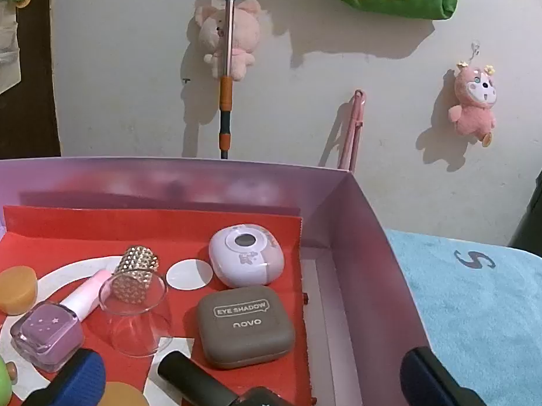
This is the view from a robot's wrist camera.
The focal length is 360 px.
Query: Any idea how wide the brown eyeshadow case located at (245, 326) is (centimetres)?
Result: about 4.8 cm
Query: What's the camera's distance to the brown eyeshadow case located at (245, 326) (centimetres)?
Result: about 18.2 cm
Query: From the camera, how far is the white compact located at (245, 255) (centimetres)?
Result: about 22.3 cm
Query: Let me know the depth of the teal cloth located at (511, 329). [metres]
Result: about 0.209 m
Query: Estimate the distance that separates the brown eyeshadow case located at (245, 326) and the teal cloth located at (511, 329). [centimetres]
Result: about 19.9 cm
